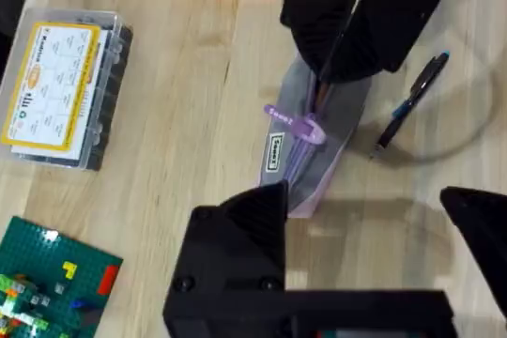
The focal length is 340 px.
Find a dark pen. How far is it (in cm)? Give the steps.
Location: (436, 65)
Opposite edges: (371, 157), (445, 52)
Size in pixels = √((445 - 371)² + (157 - 52)²) = 128 px
Real size ≈ 14.4 cm
Depth = focal length × real size / size in pixels = 340 × 14.4 / 128 = 38.2 cm
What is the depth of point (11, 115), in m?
0.411
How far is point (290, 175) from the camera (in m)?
0.304
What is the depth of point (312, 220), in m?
0.376
